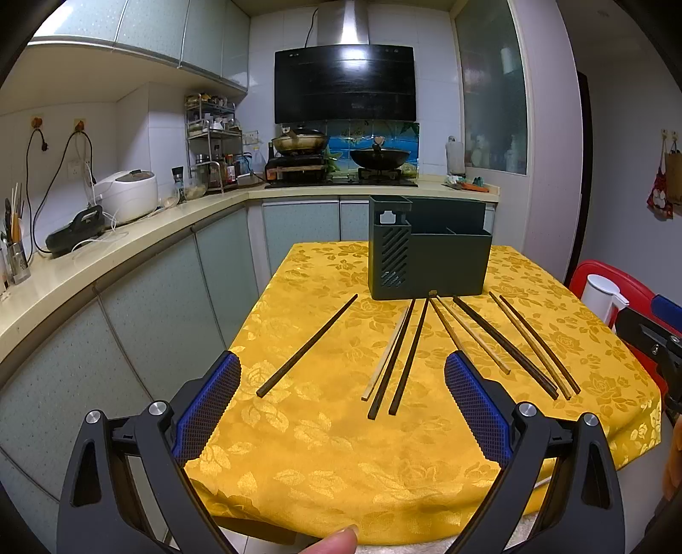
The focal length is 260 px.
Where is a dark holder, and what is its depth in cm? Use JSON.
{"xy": [427, 245], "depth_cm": 39.1}
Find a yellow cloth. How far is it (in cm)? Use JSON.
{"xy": [299, 458], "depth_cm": 18.9}
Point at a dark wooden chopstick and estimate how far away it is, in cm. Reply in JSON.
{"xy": [415, 341], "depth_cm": 33.2}
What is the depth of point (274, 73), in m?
1.287
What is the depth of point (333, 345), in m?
0.335
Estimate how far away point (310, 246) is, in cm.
69.2
